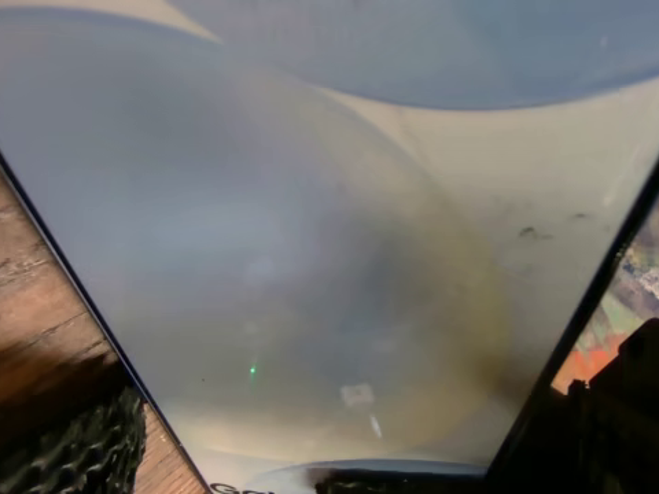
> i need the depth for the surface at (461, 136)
around 52 mm
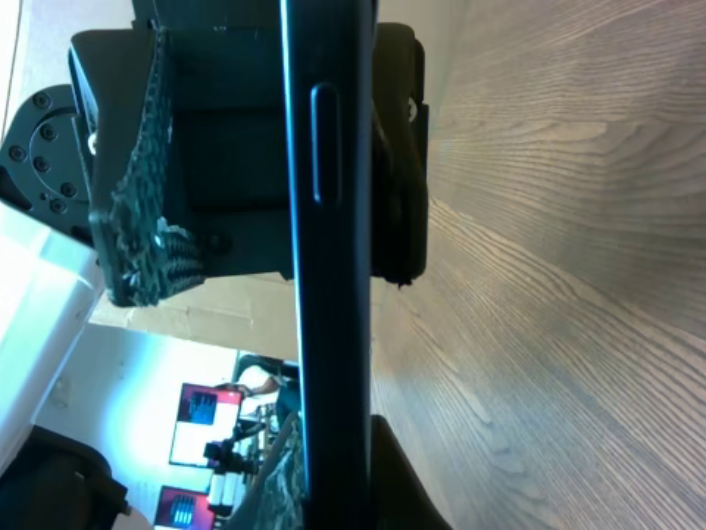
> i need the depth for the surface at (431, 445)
around 580 mm
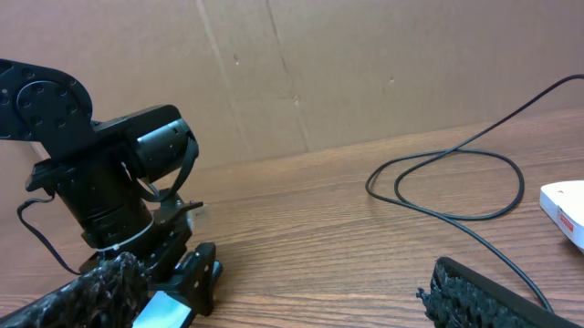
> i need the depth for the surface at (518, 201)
around 337 mm
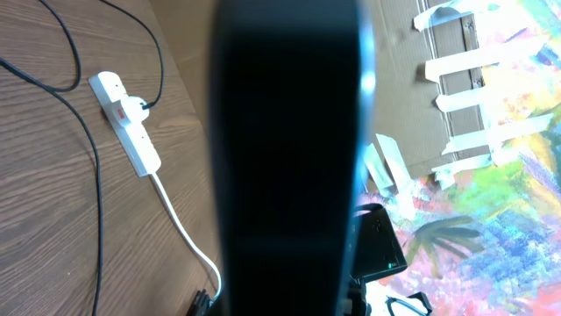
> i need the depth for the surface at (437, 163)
around 930 mm
